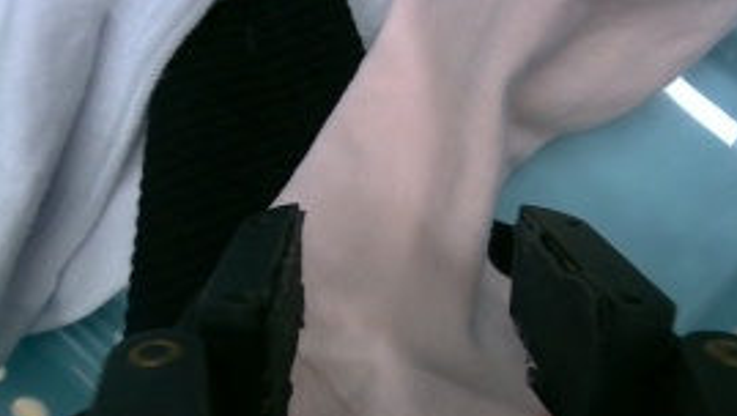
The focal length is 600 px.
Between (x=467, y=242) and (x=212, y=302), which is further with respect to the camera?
(x=467, y=242)

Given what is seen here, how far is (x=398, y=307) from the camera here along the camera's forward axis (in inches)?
4.69

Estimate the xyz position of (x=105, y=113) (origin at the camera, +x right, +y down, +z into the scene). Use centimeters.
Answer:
(-5.6, -2.0, 12.7)

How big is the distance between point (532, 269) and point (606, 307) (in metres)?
0.019

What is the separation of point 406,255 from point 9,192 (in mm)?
83

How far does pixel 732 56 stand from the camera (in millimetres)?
139

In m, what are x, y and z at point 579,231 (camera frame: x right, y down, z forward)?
(0.032, 0.004, 0.090)

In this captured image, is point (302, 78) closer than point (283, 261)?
No

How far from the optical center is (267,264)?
8.0cm

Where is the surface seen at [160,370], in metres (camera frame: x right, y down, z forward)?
(-0.023, 0.018, 0.064)

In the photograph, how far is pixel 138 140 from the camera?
133mm

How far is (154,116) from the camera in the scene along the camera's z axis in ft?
0.413

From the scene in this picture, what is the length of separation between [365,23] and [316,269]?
0.061m

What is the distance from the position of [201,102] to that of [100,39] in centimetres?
2.4

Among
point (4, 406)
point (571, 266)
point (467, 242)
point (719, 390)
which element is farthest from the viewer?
point (4, 406)

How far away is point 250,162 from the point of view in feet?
0.408

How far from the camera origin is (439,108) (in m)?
0.118

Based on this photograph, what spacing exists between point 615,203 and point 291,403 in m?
0.088

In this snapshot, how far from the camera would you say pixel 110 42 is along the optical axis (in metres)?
0.121

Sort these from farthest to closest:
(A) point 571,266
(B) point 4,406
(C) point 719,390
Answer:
1. (B) point 4,406
2. (A) point 571,266
3. (C) point 719,390

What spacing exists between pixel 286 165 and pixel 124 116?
0.037 m

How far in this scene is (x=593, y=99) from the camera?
0.418 feet

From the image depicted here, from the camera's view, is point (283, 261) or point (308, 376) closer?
point (283, 261)
